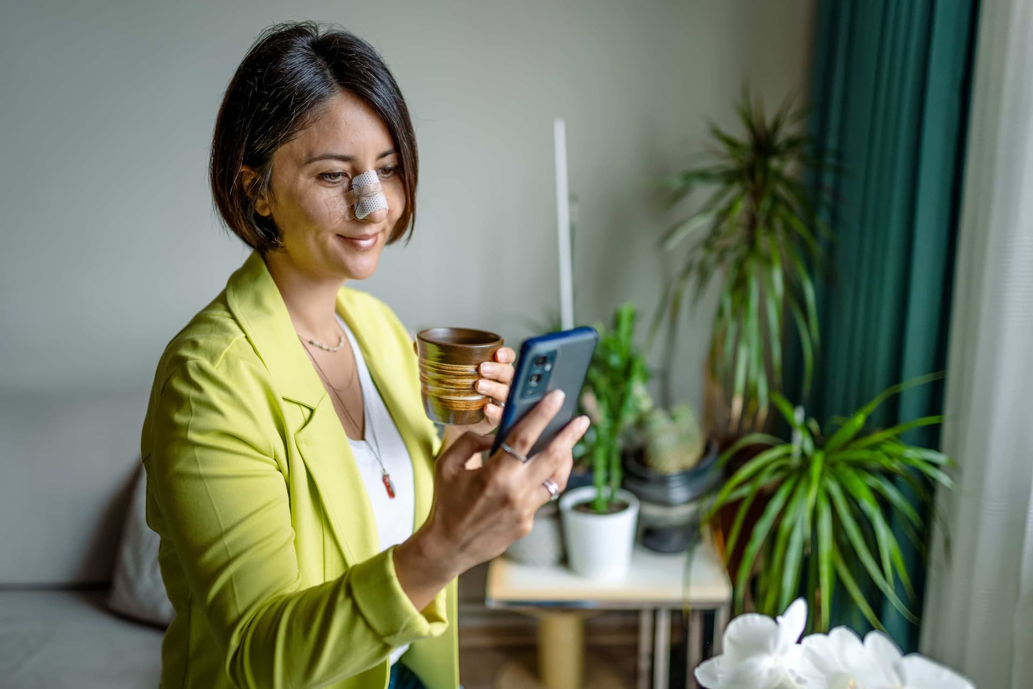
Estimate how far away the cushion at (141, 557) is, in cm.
183.9
